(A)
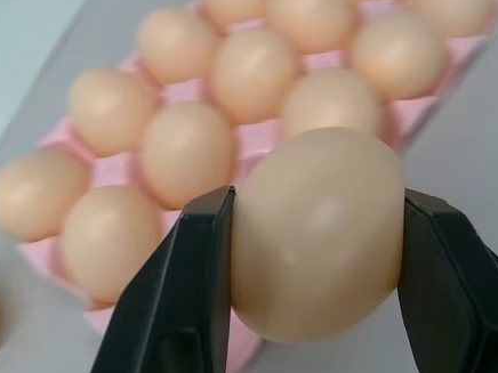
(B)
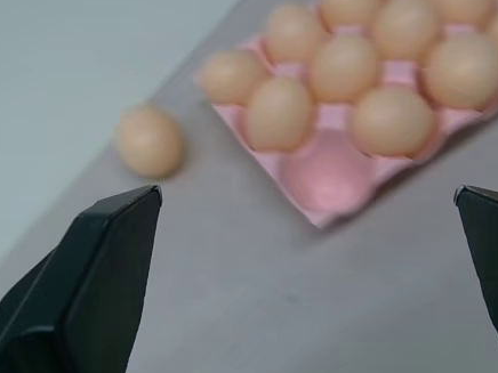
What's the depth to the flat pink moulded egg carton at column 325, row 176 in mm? 230
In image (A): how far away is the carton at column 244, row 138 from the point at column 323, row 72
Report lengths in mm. 39
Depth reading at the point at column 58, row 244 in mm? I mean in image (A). 175
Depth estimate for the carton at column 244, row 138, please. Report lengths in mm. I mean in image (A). 177
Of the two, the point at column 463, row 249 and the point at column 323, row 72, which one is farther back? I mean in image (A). point at column 323, row 72
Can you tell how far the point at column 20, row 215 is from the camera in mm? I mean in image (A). 174
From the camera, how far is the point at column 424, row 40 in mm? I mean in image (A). 170
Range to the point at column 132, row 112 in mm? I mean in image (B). 263
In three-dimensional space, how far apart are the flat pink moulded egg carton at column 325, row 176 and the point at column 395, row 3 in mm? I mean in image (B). 110
